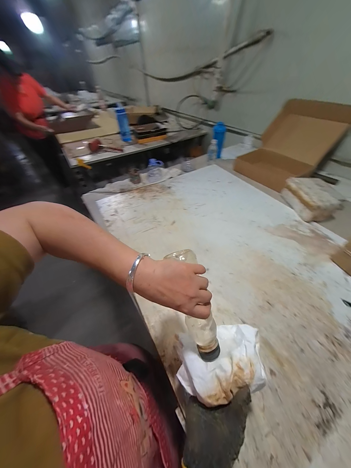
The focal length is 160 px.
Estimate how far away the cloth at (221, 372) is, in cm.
30.2
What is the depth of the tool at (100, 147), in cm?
151.8
